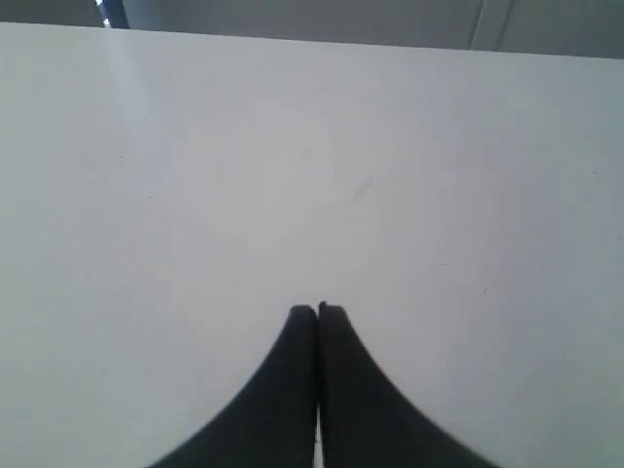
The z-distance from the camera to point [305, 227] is 46.0 cm.
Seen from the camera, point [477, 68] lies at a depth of 67.7 cm.
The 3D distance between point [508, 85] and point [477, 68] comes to 5.4 cm.
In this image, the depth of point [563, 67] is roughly 68.3 cm.
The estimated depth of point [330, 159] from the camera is 53.3 cm.
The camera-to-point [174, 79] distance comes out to 64.2 cm.
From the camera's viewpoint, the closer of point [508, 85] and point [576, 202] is point [576, 202].
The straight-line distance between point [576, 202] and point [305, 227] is 27.5 cm.
